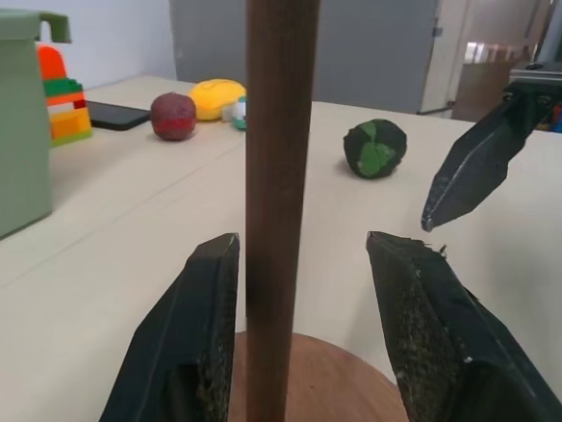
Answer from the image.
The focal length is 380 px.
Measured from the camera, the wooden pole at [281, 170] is 3 in away.
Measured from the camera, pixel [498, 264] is 11 in away.
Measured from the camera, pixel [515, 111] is 6 in away.
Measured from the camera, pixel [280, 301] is 3 in away.
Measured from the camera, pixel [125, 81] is 31 in away.
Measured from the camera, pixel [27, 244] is 11 in away.
